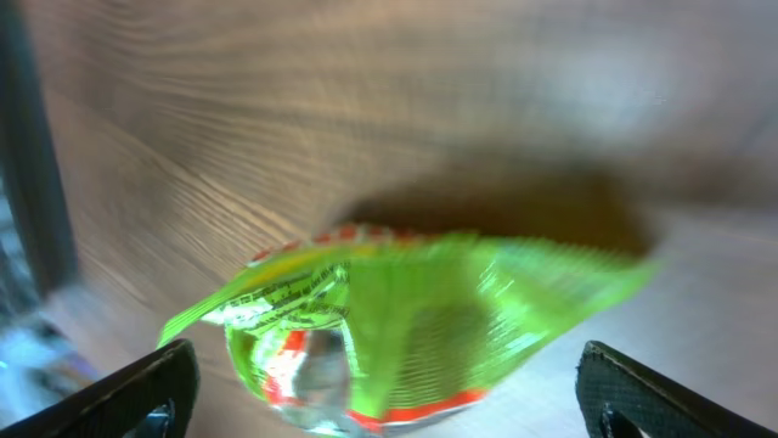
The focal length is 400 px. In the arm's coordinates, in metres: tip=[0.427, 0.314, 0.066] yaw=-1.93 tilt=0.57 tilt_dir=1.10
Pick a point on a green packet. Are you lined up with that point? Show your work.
Green packet: at (439, 308)
Going straight down, the gripper lands at: (471, 268)
Offset right in the image ≈ -0.007 m
Offset up in the image ≈ -0.013 m
Image right, in the arm's axes = (cos(yaw), sin(yaw)) = (cos(-1.93), sin(-1.93)) = (-0.352, -0.936)
Image up, in the arm's axes = (-sin(yaw), cos(yaw)) = (0.936, -0.352)
Move = offset right × image right + offset up × image up = -0.007 × (-0.352, -0.936) + (-0.013) × (0.936, -0.352) = (-0.010, 0.011) m
Goal = tip + move = (0.427, 0.314) + (-0.010, 0.011) = (0.417, 0.325) m
Distance to move = √((-0.010)² + 0.011²) = 0.015 m
Lined up (within 0.02 m)? 0.015 < 0.02, so yes
